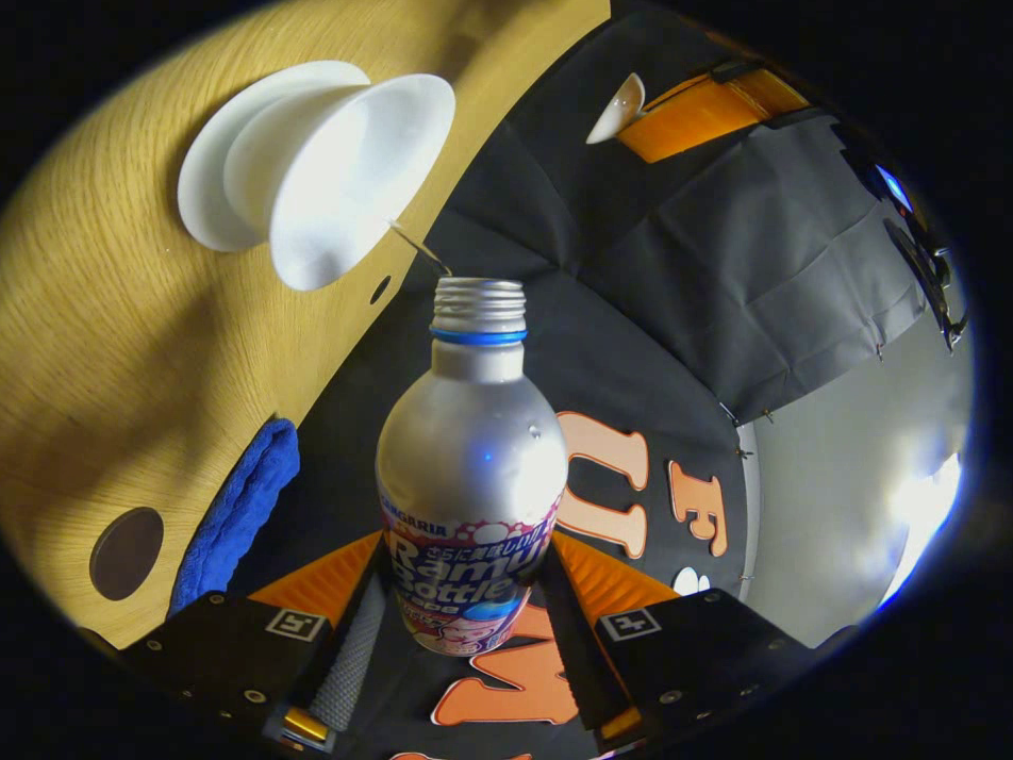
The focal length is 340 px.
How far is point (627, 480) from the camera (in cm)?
60.0
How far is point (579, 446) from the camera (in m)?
0.588
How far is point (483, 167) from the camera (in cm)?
65.5
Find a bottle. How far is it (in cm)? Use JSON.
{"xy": [470, 471], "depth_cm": 8.4}
